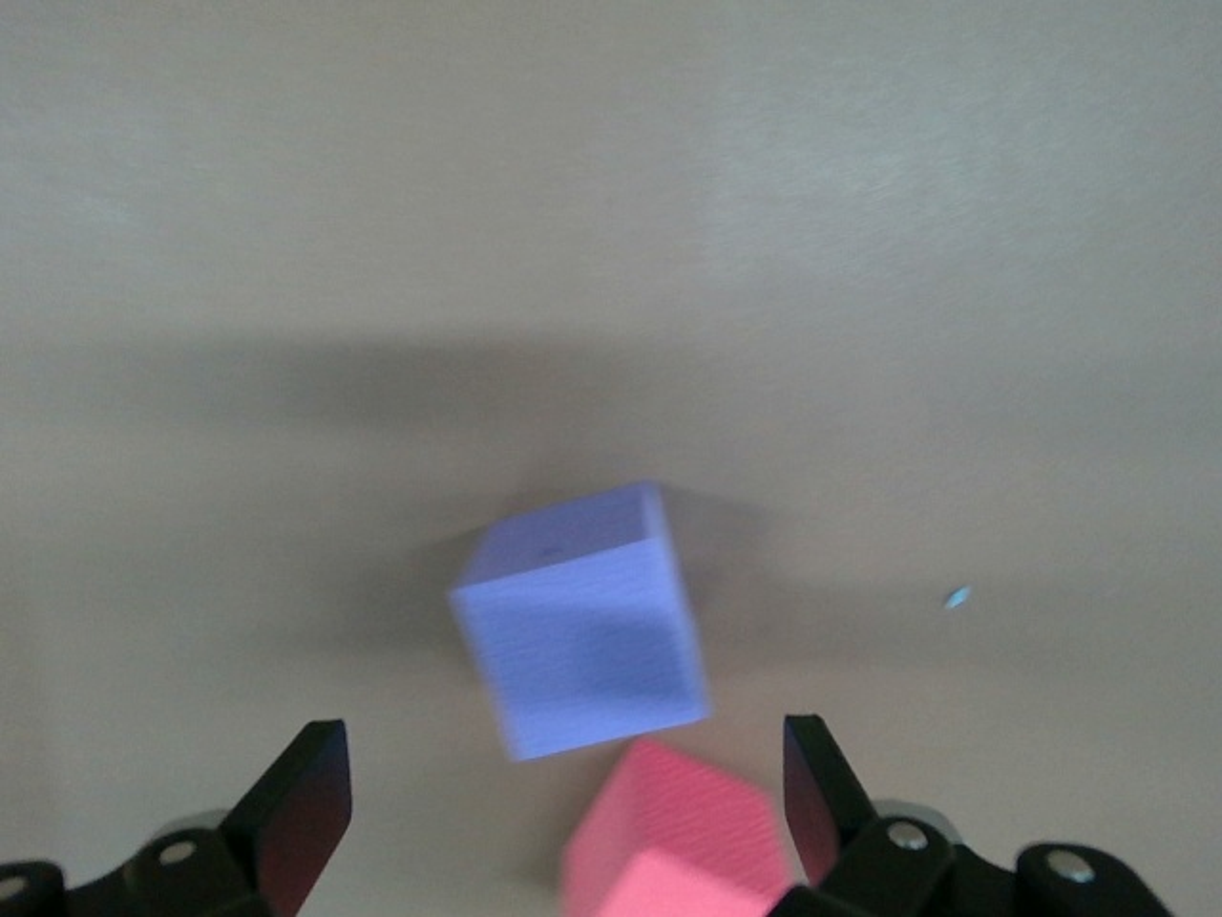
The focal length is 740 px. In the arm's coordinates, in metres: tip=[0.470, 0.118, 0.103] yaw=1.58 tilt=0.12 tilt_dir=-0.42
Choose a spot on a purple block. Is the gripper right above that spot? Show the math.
Purple block: pixel (569, 600)
Where the gripper would land: (584, 632)
Error right in the picture ≈ -0.004 m
Error up in the picture ≈ 0.010 m
Picture right, in the arm's axes = (cos(yaw), sin(yaw)) = (cos(1.58), sin(1.58)) = (-0.009, 1.000)
Picture up, in the arm's axes = (-sin(yaw), cos(yaw)) = (-1.000, -0.009)
Move = error right · picture right + error up · picture up = -0.004 · (-0.009, 1.000) + 0.010 · (-1.000, -0.009) = (-0.010, -0.004) m
Target = tip + move = (0.470, 0.118) + (-0.010, -0.004) = (0.460, 0.114) m
Distance to move = √((-0.010)² + (-0.004)²) = 0.011 m
Lined up (within 0.02 m)? 0.011 < 0.02, so yes
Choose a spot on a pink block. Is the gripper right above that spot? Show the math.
Pink block: pixel (676, 839)
Where the gripper would land: (584, 632)
Error right in the picture ≈ 0.027 m
Error up in the picture ≈ -0.086 m
Picture right, in the arm's axes = (cos(yaw), sin(yaw)) = (cos(1.58), sin(1.58)) = (-0.009, 1.000)
Picture up, in the arm's axes = (-sin(yaw), cos(yaw)) = (-1.000, -0.009)
Move = error right · picture right + error up · picture up = 0.027 · (-0.009, 1.000) + (-0.086) · (-1.000, -0.009) = (0.086, 0.028) m
Target = tip + move = (0.470, 0.118) + (0.086, 0.028) = (0.556, 0.146) m
Distance to move = √(0.086² + 0.028²) = 0.090 m
Lined up (within 0.02 m)? 0.090 ≥ 0.02, so no
